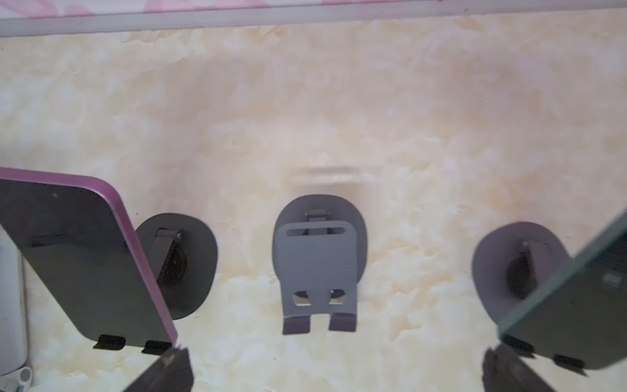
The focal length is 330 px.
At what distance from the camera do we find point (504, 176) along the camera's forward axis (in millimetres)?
281

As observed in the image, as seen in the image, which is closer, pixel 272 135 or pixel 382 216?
pixel 382 216

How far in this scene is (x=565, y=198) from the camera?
0.273 m

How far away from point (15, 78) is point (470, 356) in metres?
0.491

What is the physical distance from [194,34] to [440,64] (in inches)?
9.81

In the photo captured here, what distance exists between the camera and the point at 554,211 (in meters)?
0.272

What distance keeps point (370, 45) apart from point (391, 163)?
0.115 meters

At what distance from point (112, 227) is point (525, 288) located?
0.954ft

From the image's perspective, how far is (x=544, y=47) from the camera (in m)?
0.298

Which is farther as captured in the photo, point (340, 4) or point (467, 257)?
point (340, 4)

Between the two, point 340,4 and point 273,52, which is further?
point 340,4

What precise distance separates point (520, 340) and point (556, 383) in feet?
0.258

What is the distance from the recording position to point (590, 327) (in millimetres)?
184

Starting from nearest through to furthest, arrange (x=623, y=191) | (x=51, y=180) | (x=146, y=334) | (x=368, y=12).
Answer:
(x=51, y=180) → (x=146, y=334) → (x=623, y=191) → (x=368, y=12)

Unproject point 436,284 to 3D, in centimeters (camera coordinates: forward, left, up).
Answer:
(27.3, -10.3, -6.8)

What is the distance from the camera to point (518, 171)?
0.281 meters

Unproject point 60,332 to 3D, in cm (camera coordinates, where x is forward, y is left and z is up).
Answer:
(30.0, 21.1, -10.6)

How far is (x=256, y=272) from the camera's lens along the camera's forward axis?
29.1 cm

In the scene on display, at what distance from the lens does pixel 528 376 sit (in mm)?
78

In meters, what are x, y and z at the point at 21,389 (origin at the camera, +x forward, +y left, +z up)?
(0.286, 0.230, -0.142)

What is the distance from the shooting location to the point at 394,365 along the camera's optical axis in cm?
26.6

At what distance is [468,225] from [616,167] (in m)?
0.141

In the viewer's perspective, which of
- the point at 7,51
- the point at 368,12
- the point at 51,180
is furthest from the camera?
the point at 7,51
